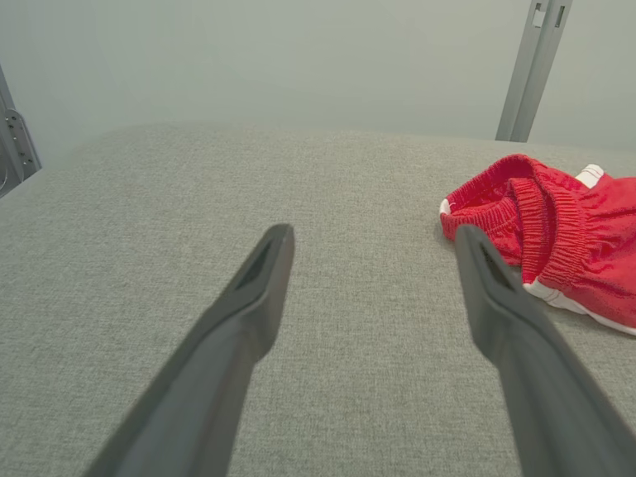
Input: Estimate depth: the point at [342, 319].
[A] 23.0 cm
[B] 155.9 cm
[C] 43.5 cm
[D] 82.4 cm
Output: A
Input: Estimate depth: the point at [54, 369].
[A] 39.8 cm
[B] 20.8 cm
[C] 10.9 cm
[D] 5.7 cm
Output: B
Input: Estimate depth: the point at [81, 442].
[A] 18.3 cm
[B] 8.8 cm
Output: A
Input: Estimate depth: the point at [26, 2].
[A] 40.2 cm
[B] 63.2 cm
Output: B
